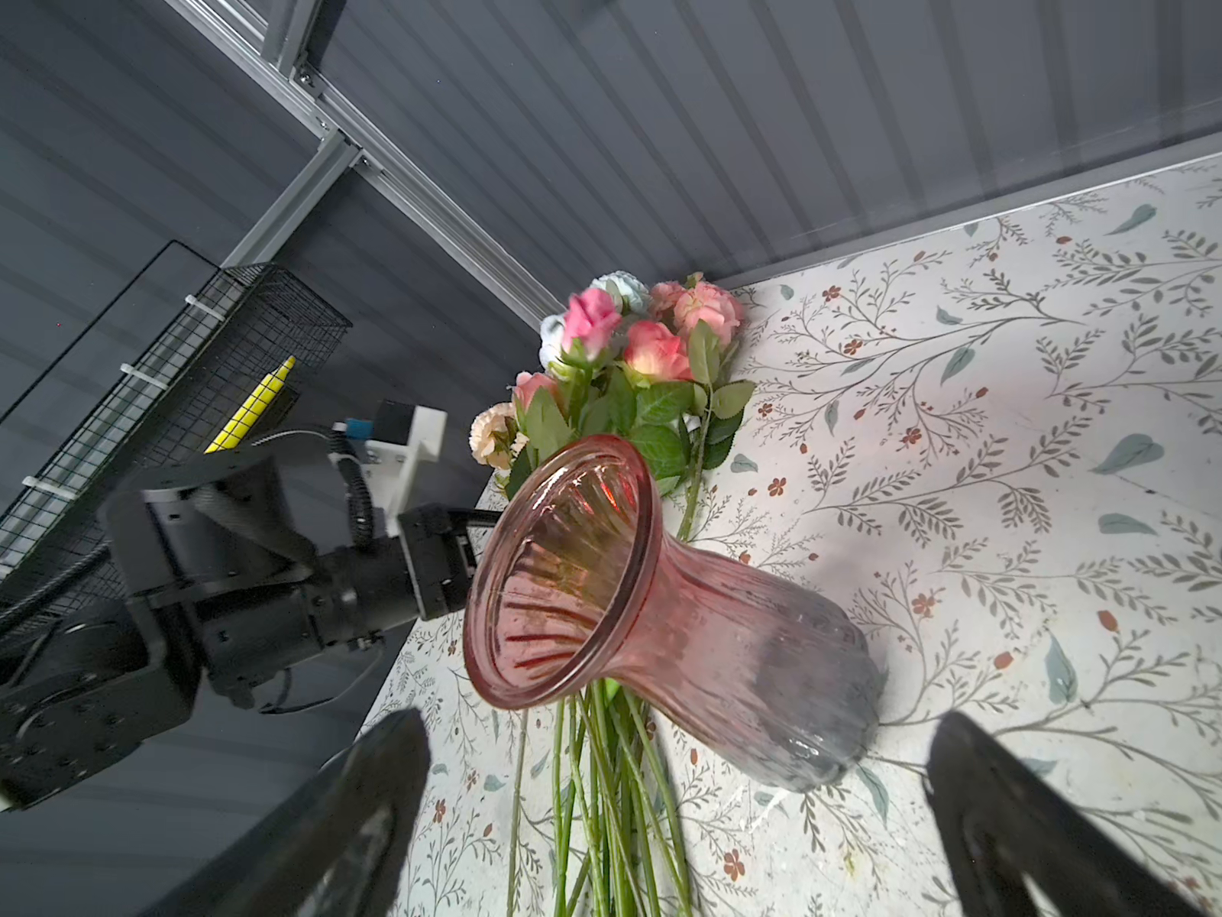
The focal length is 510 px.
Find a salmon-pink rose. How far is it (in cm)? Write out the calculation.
Location: (655, 361)
Edge pixels: (623, 355), (684, 348)
Size in the image = sqrt((684 - 623)**2 + (355 - 348)**2) = 61 px
Real size ~ 5.9 cm
Depth = focal length * real size / size in the image = 510 * 5.9 / 61 = 49.3 cm
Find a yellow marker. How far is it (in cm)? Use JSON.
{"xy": [263, 393], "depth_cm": 50.1}
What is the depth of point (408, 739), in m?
0.085
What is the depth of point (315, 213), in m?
0.660
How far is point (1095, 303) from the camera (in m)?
0.328
